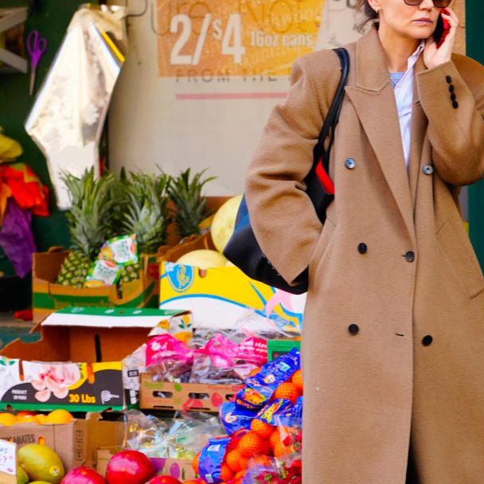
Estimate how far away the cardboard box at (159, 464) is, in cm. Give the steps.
Edges: (96, 461), (193, 468)
Physical size across the line of sight ≈ 35.1 cm
Apparent size = √((193 − 96)² + (468 − 461)²) = 97 px
Focal length ≈ 2850 px
Distance from the camera = focal length × physical size ÷ apparent size = 2850 × 35.1 ÷ 97 = 1031.3 cm
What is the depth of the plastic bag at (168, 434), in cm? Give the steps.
Edges: (124, 431), (225, 434)
Physical size across the line of sight ≈ 37.6 cm
Apparent size = √((225 − 124)² + (434 − 431)²) = 101 px
Distance from the camera = focal length × physical size ÷ apparent size = 2850 × 37.6 ÷ 101 = 1061.0 cm
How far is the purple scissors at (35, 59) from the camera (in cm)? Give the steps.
Edges: (28, 32), (32, 94)
Physical size across the line of sight ≈ 30.3 cm
Apparent size = √((32 − 28)² + (94 − 32)²) = 62 px
Distance from the camera = focal length × physical size ÷ apparent size = 2850 × 30.3 ÷ 62 = 1392.8 cm
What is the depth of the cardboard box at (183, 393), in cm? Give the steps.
Edges: (139, 391), (234, 396)
Physical size across the line of sight ≈ 36.1 cm
Apparent size = √((234 − 139)² + (396 − 391)²) = 95 px
Distance from the camera = focal length × physical size ÷ apparent size = 2850 × 36.1 ÷ 95 = 1083.0 cm
